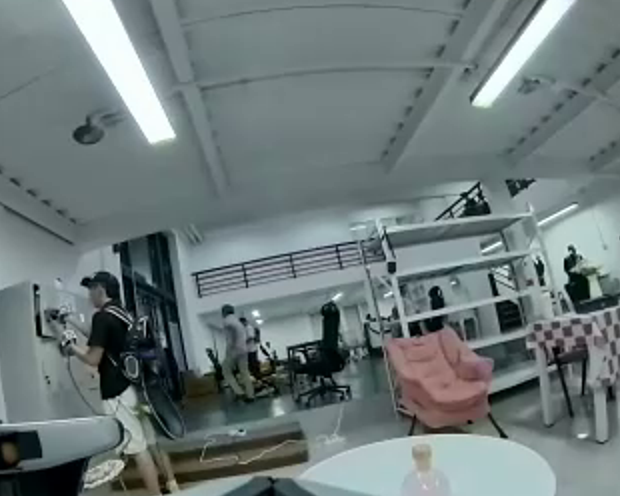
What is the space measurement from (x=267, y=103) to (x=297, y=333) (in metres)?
4.141

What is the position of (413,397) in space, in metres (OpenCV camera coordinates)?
(0.763, 1.026, 1.933)

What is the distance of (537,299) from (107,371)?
13.633 feet

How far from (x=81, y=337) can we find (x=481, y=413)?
324.2 cm

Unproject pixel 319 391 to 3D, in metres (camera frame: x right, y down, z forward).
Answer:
(0.118, 1.540, 3.032)

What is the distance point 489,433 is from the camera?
1820mm

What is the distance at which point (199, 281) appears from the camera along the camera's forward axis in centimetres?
522.0

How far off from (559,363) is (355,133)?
2.689m

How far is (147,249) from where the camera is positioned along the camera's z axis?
480.4 centimetres

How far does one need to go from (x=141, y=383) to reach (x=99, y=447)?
1760mm

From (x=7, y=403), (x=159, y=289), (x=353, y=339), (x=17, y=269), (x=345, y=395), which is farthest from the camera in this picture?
(x=353, y=339)

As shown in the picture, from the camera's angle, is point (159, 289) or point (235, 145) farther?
point (159, 289)

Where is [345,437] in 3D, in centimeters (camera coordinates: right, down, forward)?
(35.5, 169.6, 238.9)

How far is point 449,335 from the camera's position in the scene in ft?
7.829

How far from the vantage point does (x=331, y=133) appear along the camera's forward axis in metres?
2.986

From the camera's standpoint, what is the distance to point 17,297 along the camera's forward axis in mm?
1646

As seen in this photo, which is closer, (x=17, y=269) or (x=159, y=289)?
(x=17, y=269)

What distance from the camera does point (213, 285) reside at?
519.0cm

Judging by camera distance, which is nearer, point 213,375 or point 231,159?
point 231,159

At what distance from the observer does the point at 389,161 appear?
3.514m

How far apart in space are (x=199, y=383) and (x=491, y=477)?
5122mm

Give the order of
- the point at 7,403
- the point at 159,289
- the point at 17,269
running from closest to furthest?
the point at 7,403 < the point at 17,269 < the point at 159,289

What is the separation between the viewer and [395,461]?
0.582 meters
